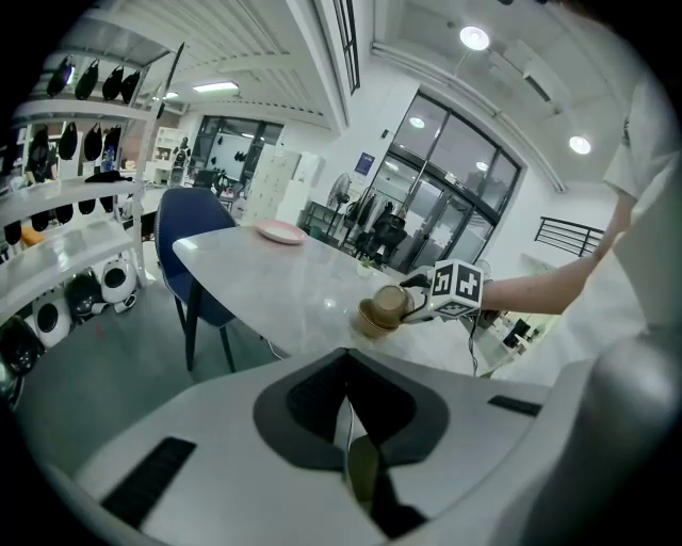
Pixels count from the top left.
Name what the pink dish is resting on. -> The white table
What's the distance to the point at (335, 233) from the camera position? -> 12.3 ft
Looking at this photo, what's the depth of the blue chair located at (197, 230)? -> 1.9 ft
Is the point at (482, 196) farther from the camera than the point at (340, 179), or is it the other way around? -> The point at (482, 196)
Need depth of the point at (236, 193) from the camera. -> 10.6 ft
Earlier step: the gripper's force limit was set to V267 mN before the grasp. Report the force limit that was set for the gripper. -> V267 mN
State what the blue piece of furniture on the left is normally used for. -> It is normally used for sitting on.
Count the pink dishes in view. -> One
